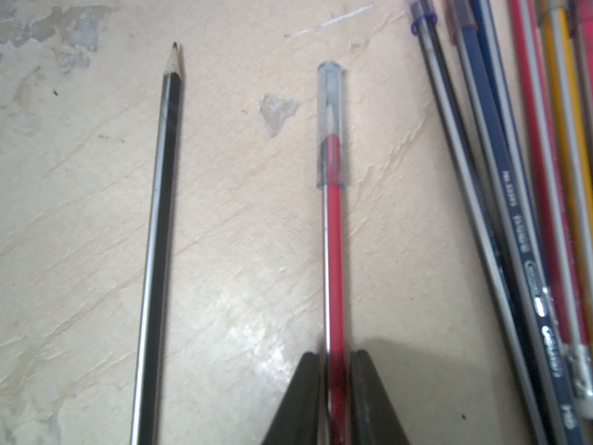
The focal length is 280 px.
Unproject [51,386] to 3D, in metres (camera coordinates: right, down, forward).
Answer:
(-0.094, 0.060, 0.128)

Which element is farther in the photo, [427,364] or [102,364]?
[102,364]

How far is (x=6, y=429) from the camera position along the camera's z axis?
0.427 feet

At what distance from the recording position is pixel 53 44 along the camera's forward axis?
158 millimetres

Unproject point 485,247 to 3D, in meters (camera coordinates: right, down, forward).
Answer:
(0.063, 0.008, 0.087)

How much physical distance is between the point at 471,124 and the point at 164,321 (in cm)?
13.8

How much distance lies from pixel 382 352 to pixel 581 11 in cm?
13.7

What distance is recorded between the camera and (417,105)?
10.6 centimetres

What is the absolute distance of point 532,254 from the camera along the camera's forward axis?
0.080 meters

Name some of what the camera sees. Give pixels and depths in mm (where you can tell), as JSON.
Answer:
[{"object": "clear protective cover", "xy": [330, 126]}, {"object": "red pencil", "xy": [333, 245], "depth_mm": 102}, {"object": "bare black pencil", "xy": [158, 245], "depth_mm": 120}]

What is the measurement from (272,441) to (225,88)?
121 mm

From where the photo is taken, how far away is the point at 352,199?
0.107 metres

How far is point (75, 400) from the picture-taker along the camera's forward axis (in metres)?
0.125

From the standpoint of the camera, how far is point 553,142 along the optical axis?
89 millimetres

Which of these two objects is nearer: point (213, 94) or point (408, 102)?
point (408, 102)

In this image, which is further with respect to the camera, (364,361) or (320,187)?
(320,187)

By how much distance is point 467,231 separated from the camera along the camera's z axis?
0.095 meters

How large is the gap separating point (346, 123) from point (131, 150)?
0.095 m
